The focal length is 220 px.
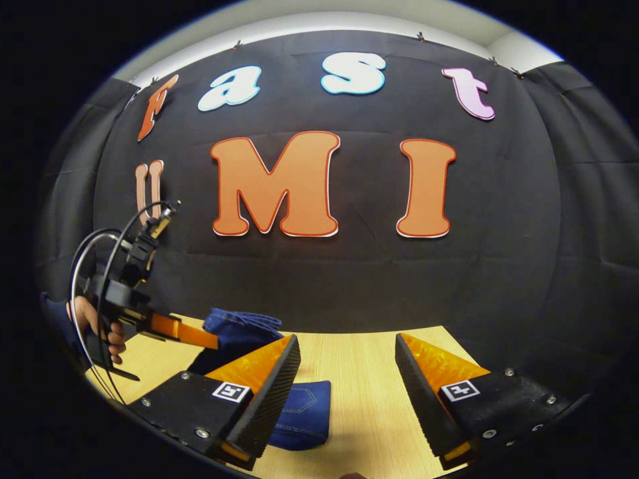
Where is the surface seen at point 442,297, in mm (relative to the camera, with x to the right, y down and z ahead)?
(373, 202, 549)

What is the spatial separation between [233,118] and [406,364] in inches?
25.03

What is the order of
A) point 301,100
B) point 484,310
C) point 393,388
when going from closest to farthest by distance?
point 393,388
point 301,100
point 484,310

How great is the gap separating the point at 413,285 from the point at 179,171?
77.0 cm

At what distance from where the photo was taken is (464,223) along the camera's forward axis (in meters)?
0.477

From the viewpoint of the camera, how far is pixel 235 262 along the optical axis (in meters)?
0.553

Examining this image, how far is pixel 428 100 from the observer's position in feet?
1.302

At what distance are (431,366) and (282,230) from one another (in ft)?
1.521

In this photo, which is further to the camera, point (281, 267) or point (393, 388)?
point (281, 267)

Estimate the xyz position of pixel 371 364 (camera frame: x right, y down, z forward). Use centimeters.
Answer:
(12.3, 36.4, 44.8)

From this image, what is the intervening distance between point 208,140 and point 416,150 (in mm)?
543

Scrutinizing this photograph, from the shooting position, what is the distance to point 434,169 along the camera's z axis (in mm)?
447

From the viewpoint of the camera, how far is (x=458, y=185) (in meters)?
0.453

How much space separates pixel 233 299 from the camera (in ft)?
1.962

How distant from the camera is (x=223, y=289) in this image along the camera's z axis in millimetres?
590

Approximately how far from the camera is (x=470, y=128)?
0.405m

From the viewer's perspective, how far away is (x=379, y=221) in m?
0.493

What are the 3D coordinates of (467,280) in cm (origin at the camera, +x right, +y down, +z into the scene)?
(44.8, 14.1, 52.4)

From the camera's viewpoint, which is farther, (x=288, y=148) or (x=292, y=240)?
(x=292, y=240)

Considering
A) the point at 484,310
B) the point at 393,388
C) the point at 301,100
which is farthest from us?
the point at 484,310

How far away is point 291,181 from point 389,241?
0.289m

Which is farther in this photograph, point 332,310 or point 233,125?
point 332,310

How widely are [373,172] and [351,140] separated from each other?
10.4 centimetres
